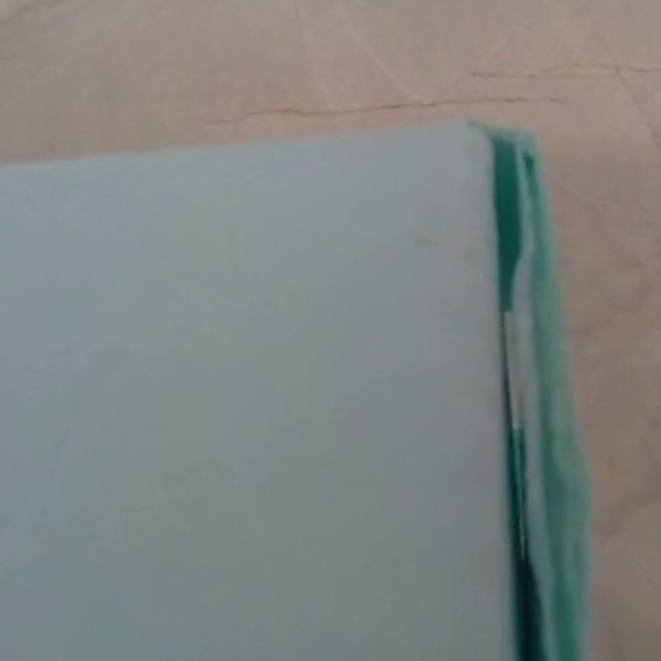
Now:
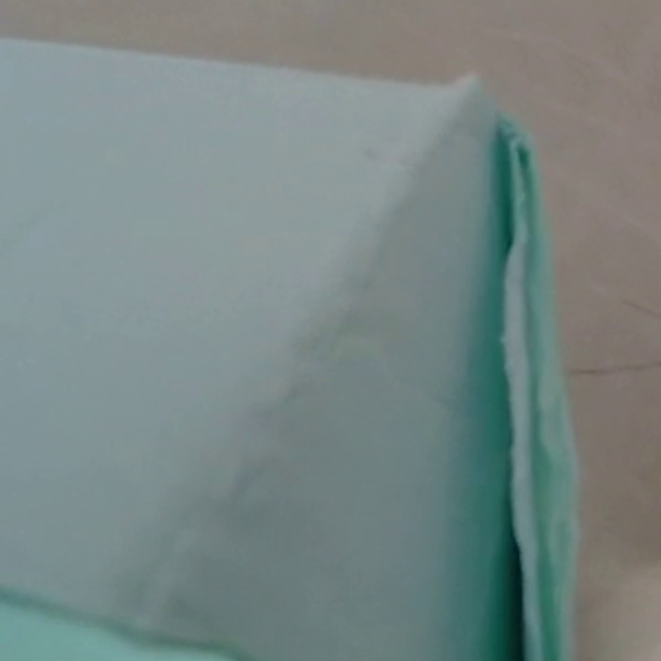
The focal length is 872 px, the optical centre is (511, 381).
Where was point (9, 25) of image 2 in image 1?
out of view
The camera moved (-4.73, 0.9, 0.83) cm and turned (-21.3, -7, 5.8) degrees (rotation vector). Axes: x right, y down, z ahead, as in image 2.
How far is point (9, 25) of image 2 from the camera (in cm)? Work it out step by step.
Match in image 1: out of view, so can't triangulate
Estimated depth ~ 17.6 cm
